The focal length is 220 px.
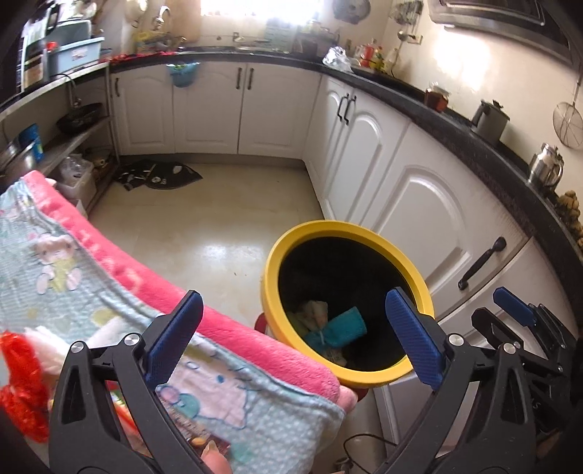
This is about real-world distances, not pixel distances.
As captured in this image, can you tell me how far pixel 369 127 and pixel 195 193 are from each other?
946 mm

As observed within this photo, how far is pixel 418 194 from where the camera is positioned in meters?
0.45

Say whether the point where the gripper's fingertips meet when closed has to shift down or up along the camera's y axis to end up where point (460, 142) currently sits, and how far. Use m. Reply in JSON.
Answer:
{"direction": "up", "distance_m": 0.190}

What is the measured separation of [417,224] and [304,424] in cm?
45.2

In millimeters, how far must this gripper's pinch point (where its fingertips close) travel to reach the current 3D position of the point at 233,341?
92

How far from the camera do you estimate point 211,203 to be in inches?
44.33

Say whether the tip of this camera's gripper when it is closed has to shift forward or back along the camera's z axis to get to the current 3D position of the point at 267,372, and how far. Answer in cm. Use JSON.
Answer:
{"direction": "forward", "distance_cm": 2.8}

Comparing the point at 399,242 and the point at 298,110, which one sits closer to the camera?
the point at 399,242

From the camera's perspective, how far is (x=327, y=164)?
1012mm

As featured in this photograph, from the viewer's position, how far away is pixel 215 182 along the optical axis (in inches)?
49.25

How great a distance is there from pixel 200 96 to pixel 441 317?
1.38m

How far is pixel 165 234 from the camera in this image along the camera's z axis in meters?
0.92

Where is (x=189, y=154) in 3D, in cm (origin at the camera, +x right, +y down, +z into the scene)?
(-64.8, -49.1, 126.7)

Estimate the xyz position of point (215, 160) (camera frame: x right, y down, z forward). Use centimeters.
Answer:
(-48.9, -45.7, 134.0)

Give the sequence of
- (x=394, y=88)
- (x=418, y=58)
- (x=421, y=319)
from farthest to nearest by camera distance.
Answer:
(x=418, y=58)
(x=394, y=88)
(x=421, y=319)

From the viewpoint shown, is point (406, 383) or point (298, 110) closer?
point (406, 383)

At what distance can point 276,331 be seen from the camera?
0.738ft

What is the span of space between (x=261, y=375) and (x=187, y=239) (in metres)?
0.90

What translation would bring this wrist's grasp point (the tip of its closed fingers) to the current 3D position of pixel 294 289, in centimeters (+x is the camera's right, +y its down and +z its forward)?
(0.8, 7.9, 30.7)

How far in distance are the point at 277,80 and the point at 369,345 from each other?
124.0cm

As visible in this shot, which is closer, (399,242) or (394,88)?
(399,242)

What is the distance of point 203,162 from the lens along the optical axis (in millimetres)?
1332

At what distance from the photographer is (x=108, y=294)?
0.552 ft

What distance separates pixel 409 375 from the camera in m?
0.41

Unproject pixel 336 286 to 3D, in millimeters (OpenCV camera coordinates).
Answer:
(94, 112, 451)

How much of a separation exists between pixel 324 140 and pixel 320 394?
42.63 inches

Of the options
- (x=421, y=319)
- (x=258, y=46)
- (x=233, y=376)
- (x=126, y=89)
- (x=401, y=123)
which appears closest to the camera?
(x=421, y=319)
